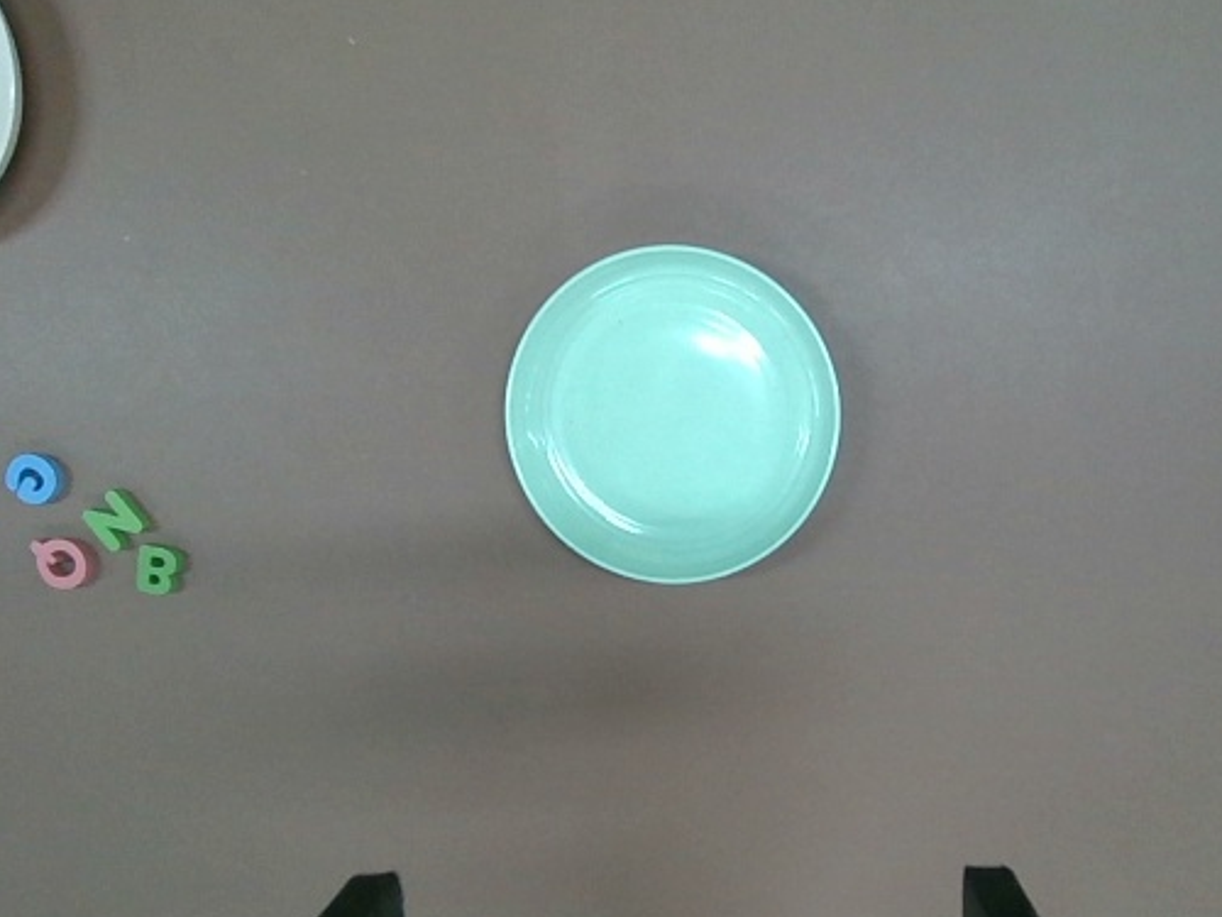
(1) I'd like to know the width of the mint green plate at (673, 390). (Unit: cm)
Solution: 19.7 centimeters
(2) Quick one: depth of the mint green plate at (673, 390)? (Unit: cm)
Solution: 57.7 centimeters
